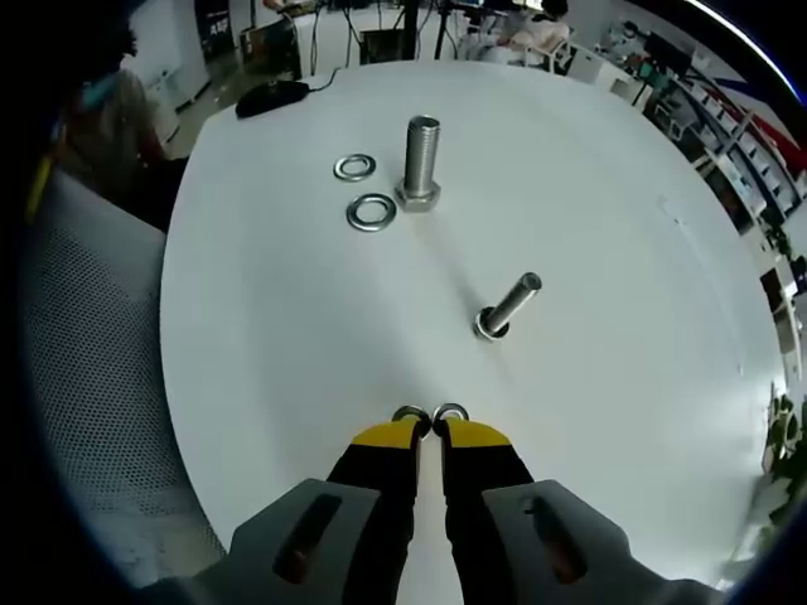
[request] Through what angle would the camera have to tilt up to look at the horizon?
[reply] 67 deg
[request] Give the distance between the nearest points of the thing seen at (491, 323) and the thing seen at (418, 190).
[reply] 81 millimeters
